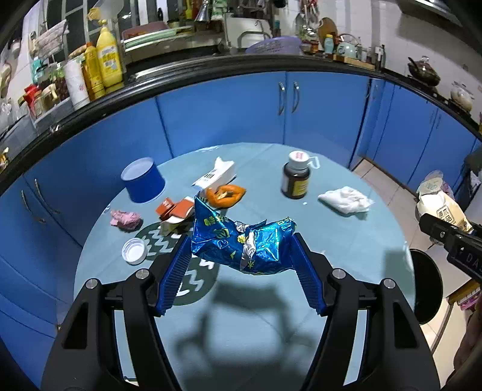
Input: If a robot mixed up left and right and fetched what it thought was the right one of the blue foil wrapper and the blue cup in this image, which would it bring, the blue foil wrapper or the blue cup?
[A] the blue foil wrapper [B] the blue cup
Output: B
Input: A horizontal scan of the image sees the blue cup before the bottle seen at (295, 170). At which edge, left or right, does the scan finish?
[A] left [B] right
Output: B
